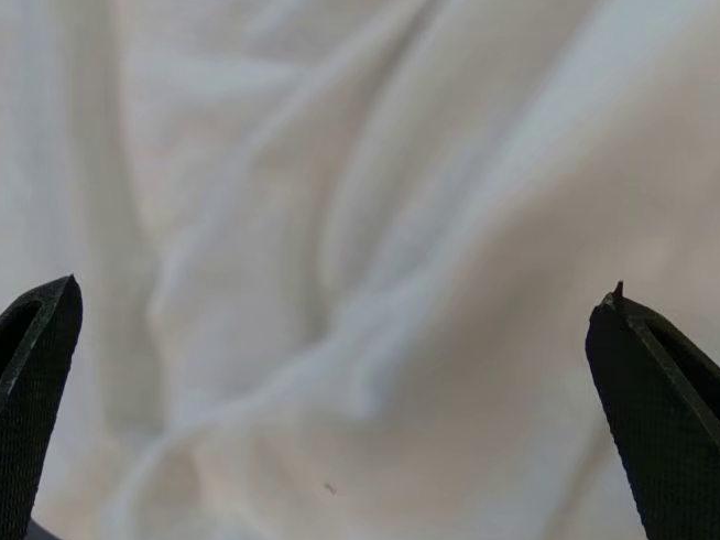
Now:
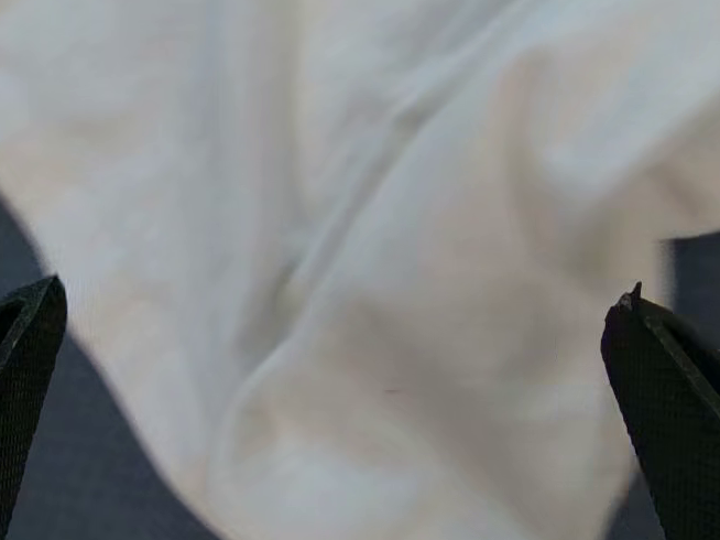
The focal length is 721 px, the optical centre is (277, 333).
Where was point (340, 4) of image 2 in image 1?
[153, 13]
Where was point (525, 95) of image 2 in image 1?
[333, 98]
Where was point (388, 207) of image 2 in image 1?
[212, 228]
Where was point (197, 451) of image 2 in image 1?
[68, 485]
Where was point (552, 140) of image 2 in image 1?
[364, 145]
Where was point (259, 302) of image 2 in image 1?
[103, 335]
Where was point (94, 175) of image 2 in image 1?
out of view
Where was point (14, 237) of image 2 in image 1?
out of view
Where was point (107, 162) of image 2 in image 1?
out of view
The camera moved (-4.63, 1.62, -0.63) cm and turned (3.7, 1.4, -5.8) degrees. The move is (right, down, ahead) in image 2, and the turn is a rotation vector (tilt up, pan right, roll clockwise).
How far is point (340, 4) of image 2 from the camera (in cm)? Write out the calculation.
In image 1: (153, 13)
Lens distortion: small
With the camera's turn undone = (153, 13) rotated by (-3.7, -1.4, 5.8) degrees = (168, 55)
Shift in x = 168 - 340 = -172 px
Pixels from centre = 168 - 277 = -109 px
Depth = (focal length × move right - pixels from centre × move ahead) / shift = (721 × (-4.63) - (-109) × (-0.63)) / (-172) = (-3338.23 - 68.67) / (-172) = -3406.9 / (-172) = 19.8 cm
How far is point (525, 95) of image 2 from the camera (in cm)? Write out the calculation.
In image 1: (333, 98)
Lens distortion: small
With the camera's turn undone = (333, 98) rotated by (-3.7, -1.4, 5.8) degrees = (335, 155)
Shift in x = 335 - 525 = -190 px
Pixels from centre = 335 - 277 = 58 px
Depth = (focal length × move right - pixels from centre × move ahead) / shift = (721 × (-4.63) - 58 × (-0.63)) / (-190) = (-3338.23 - (-36.54)) / (-190) = -3301.69 / (-190) = 17.4 cm
